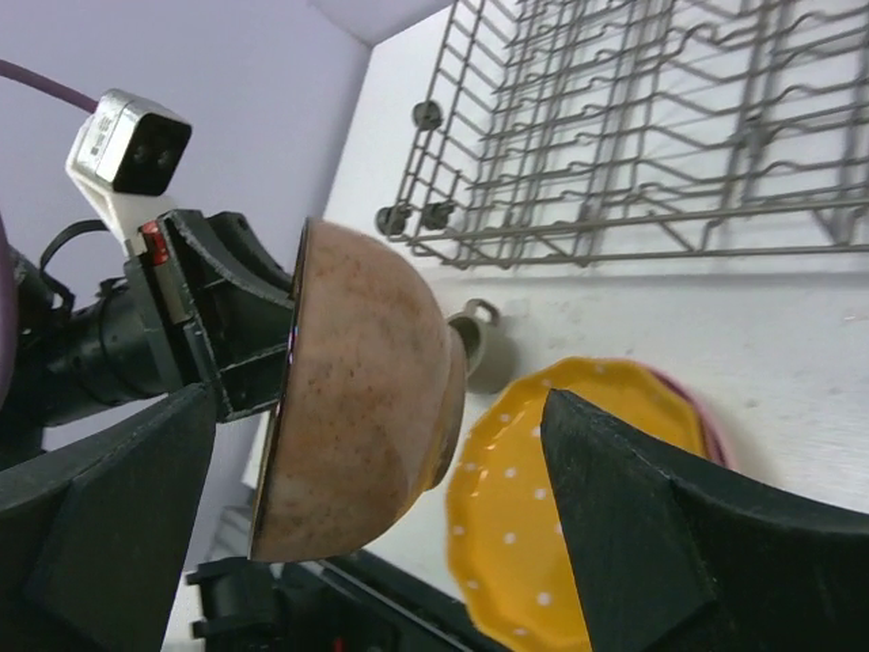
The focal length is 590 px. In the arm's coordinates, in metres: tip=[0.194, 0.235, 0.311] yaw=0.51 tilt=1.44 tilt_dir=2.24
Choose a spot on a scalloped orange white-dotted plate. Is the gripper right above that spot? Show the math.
Scalloped orange white-dotted plate: at (507, 557)
Spot straight below the gripper: (800, 526)
Error right in the image ≈ -0.164 m
Error up in the image ≈ -0.006 m
Image right, in the arm's axes = (cos(yaw), sin(yaw)) = (cos(0.51), sin(0.51)) = (0.873, 0.488)
Image up, in the arm's axes = (-sin(yaw), cos(yaw)) = (-0.488, 0.873)
Move = error right × image right + error up × image up = -0.164 × (0.873, 0.488) + (-0.006) × (-0.488, 0.873) = (-0.140, -0.085) m
New position = tip + move = (0.194, 0.235) + (-0.140, -0.085) = (0.054, 0.150) m
Distance to move = √((-0.140)² + (-0.085)²) = 0.164 m
Lined up (within 0.02 m)? 0.164 ≥ 0.02, so no
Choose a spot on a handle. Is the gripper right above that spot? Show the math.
Handle: at (475, 304)
Spot straight below the gripper: (800, 526)
Error right in the image ≈ -0.185 m
Error up in the image ≈ 0.206 m
Image right, in the arm's axes = (cos(yaw), sin(yaw)) = (cos(0.51), sin(0.51)) = (0.873, 0.488)
Image up, in the arm's axes = (-sin(yaw), cos(yaw)) = (-0.488, 0.873)
Move = error right × image right + error up × image up = -0.185 × (0.873, 0.488) + 0.206 × (-0.488, 0.873) = (-0.262, 0.090) m
New position = tip + move = (0.194, 0.235) + (-0.262, 0.090) = (-0.068, 0.325) m
Distance to move = √((-0.262)² + 0.090²) = 0.277 m
Lined up (within 0.02 m)? 0.277 ≥ 0.02, so no
